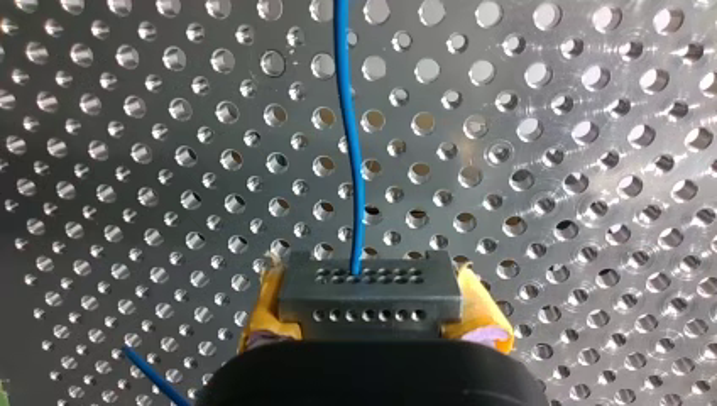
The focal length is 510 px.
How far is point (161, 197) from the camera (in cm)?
22.9
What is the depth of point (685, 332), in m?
0.219
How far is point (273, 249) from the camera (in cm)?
23.2
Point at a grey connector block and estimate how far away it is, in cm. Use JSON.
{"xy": [391, 303], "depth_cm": 11.1}
